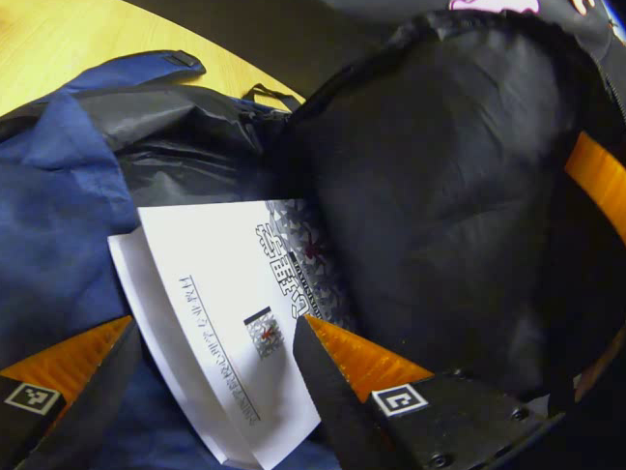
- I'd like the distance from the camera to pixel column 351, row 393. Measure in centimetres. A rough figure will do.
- approx. 10 cm
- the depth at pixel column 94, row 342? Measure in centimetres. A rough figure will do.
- approx. 10 cm
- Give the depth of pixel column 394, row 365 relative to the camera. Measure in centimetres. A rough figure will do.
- approx. 11 cm
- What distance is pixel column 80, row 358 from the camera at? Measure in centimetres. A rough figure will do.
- approx. 8 cm
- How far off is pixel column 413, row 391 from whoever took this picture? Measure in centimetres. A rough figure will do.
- approx. 8 cm
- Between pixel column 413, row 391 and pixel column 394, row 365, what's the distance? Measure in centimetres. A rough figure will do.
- approx. 3 cm
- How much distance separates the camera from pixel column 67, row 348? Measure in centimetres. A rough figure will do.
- approx. 9 cm
